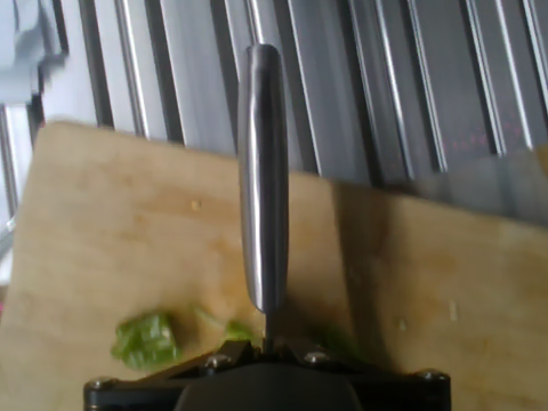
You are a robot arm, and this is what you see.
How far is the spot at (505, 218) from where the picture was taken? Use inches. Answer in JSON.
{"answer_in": 12.0}
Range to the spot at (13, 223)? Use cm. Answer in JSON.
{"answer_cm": 29.9}
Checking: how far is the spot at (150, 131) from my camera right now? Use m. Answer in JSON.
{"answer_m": 0.314}
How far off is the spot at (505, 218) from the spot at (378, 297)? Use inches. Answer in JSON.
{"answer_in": 3.5}
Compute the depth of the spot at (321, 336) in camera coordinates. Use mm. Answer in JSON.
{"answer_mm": 294}
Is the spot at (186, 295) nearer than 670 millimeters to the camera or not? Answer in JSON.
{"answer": true}
